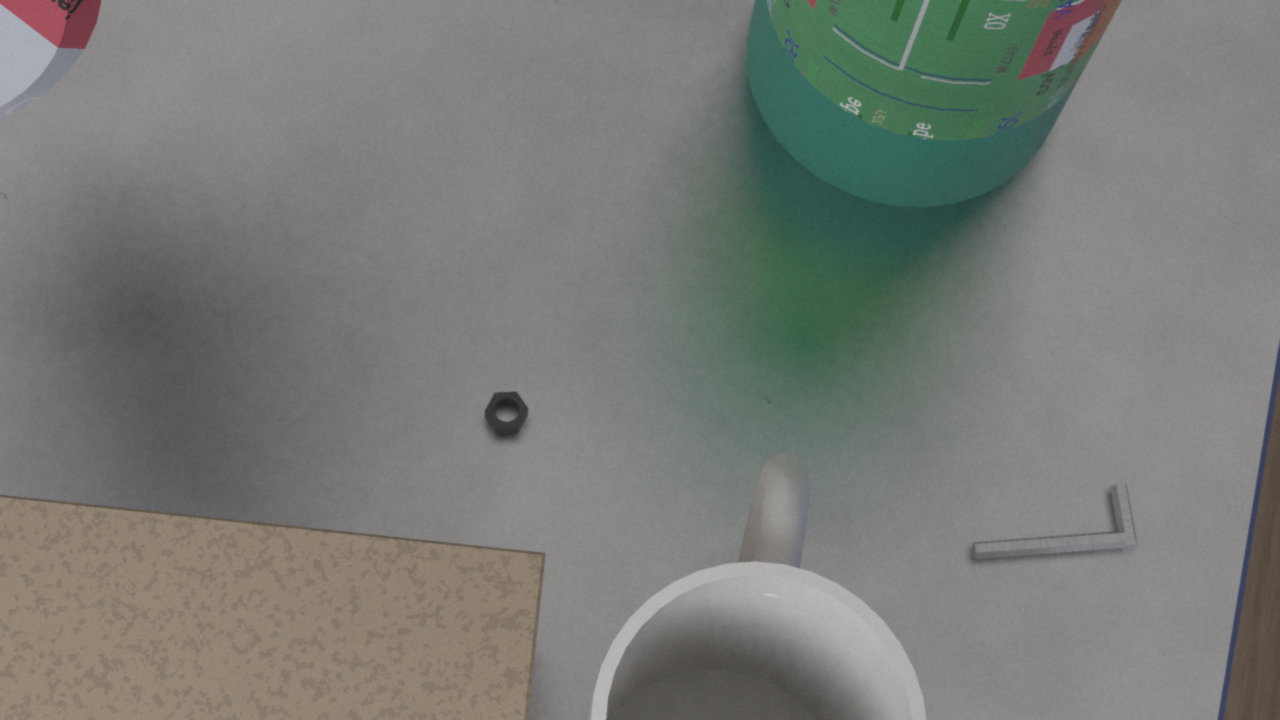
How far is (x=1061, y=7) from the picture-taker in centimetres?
51.1

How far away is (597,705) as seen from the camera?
46.0 cm

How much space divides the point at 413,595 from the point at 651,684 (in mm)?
94

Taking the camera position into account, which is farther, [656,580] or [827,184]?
[827,184]

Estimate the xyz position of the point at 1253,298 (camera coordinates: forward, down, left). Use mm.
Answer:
(602, -16, -163)

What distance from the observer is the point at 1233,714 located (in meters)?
1.382

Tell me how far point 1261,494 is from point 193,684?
108.6 centimetres

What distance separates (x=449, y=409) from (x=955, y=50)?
0.156 m

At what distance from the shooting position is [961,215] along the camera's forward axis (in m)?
0.605

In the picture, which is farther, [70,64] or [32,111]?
[32,111]

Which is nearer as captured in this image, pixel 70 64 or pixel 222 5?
pixel 70 64

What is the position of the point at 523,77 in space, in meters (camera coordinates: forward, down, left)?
(0.610, -0.076, 0.031)

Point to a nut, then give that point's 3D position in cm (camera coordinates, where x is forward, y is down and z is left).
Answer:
(510,401), at (57.3, 1.1, 3.3)

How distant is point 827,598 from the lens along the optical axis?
0.474 m

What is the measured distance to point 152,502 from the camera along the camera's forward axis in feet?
1.836

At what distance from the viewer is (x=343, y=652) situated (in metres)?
0.469

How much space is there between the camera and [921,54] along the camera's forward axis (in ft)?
1.739

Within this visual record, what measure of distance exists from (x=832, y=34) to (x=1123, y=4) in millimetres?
127

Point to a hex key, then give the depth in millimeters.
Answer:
(1069, 541), 570 millimeters
